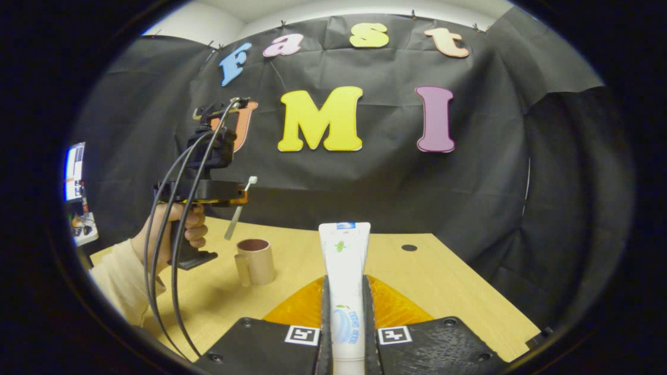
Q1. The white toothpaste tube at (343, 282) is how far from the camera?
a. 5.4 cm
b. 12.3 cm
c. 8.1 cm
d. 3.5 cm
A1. b. 12.3 cm

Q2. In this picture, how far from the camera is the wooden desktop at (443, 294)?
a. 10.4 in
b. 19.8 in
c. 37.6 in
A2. a. 10.4 in

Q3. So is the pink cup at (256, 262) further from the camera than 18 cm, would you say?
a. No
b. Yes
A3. b. Yes

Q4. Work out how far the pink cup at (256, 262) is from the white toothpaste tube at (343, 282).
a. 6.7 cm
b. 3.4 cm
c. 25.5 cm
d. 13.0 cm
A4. c. 25.5 cm

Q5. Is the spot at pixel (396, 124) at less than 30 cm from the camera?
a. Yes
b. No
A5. b. No

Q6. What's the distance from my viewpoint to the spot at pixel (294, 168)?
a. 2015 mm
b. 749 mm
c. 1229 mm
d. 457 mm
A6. b. 749 mm

